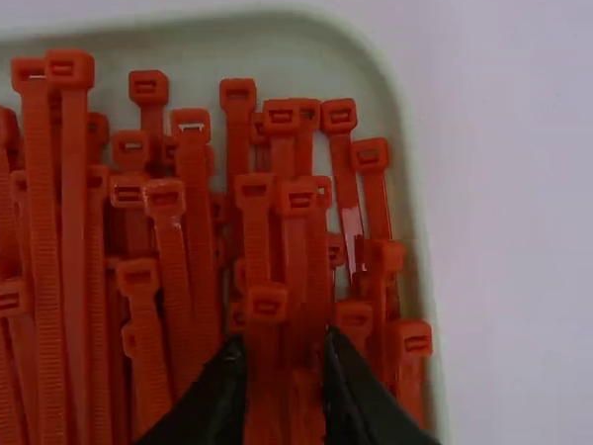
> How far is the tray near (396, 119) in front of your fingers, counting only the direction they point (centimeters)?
3.3 centimeters
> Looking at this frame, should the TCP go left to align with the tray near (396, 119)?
no
